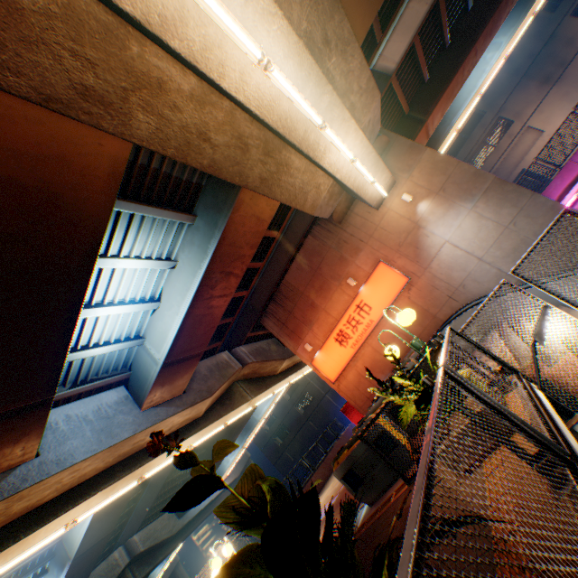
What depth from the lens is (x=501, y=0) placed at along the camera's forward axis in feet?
46.2

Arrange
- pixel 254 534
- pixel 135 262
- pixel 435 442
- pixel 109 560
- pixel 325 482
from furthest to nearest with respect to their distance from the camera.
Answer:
1. pixel 109 560
2. pixel 325 482
3. pixel 135 262
4. pixel 254 534
5. pixel 435 442

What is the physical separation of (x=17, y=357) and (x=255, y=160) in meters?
7.02

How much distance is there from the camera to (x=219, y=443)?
2057mm

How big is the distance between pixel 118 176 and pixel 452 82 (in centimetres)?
1783

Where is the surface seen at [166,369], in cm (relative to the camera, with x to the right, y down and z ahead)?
(-474, 313, 1120)

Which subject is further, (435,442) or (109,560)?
(109,560)

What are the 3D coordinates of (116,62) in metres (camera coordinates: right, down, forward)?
(-2.42, -3.19, 4.07)

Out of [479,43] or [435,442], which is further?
[479,43]

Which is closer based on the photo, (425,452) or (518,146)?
(425,452)

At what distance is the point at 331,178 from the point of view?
10125mm

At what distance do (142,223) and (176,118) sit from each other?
4252 millimetres

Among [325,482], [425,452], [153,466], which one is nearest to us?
[425,452]

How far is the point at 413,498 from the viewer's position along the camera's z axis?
1208mm

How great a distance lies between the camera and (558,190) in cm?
1390

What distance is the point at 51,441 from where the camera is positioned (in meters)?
9.13

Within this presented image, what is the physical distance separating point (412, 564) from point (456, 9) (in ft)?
70.6

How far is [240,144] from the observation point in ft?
21.3

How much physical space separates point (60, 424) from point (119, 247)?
21.0 ft

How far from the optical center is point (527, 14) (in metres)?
17.9

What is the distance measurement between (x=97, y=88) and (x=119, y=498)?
18.7 m

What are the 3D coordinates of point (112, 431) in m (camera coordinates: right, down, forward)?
(-6.28, 5.06, 10.28)

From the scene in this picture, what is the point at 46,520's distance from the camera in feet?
28.3
